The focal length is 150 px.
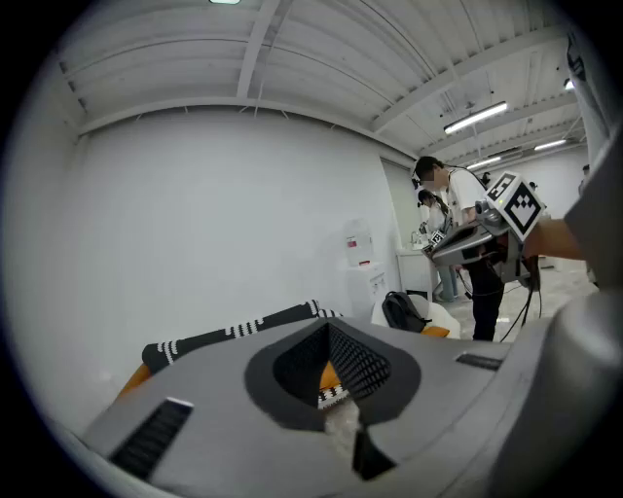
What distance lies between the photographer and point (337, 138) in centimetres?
179.8

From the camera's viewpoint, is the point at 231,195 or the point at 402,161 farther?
the point at 402,161

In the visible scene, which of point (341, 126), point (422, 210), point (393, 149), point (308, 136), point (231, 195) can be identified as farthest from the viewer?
point (422, 210)

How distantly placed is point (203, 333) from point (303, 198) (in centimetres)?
144.8

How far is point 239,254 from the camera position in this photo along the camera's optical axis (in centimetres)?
106.5

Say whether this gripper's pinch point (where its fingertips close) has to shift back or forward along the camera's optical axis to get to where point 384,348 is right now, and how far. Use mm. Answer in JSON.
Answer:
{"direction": "back", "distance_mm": 50}

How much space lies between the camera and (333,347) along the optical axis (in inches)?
3.66

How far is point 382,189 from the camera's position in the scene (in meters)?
2.118

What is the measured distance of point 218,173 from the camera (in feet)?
3.398

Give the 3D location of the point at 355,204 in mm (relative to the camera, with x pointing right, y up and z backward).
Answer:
(451, 493, -1762)

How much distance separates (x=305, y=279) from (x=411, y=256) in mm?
1449

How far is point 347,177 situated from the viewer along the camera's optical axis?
1.756m

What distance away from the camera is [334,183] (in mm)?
1633

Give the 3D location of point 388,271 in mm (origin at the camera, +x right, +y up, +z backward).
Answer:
(972, -390, -1926)

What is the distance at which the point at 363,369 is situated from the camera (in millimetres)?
64

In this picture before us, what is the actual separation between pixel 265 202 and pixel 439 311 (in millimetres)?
1870

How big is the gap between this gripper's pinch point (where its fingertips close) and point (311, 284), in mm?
1267

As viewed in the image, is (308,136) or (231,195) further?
(308,136)

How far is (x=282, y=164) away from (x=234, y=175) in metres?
0.487

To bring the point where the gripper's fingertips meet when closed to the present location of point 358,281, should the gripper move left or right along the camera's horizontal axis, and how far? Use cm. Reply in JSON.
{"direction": "right", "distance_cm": 36.6}

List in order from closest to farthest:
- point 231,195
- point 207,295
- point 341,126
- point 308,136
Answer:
point 207,295 → point 231,195 → point 308,136 → point 341,126

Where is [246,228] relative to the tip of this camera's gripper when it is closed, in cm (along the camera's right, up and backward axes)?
(-60.0, 18.5, -100.6)

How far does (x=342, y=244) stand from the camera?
156.7 cm

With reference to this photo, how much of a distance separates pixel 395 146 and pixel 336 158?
1697 millimetres

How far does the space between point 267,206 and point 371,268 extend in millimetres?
1090

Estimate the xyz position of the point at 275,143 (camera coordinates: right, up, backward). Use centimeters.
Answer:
(-45.8, 106.2, -132.9)

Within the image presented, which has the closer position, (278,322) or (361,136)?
(278,322)
